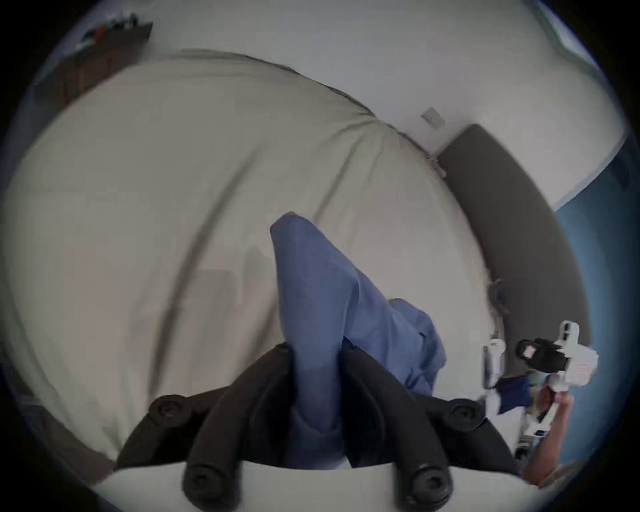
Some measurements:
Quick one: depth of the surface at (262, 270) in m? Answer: roughly 0.230 m
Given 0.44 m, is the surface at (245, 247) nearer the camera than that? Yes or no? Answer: yes
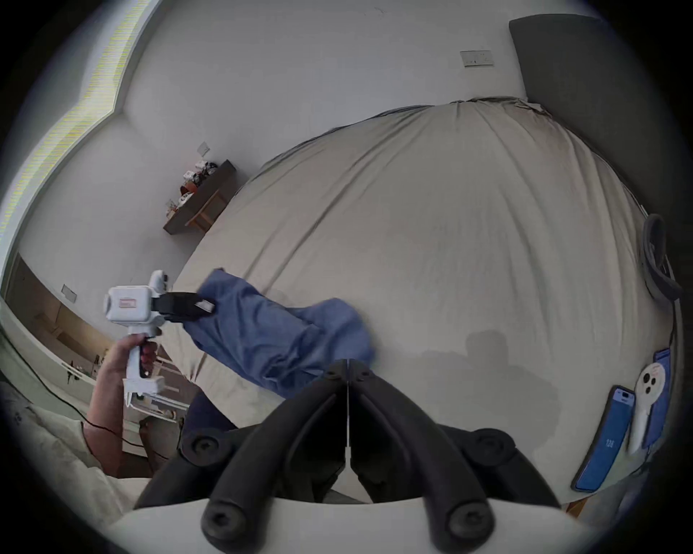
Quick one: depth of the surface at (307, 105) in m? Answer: roughly 1.023 m
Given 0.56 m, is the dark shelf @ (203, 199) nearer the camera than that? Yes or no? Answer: no
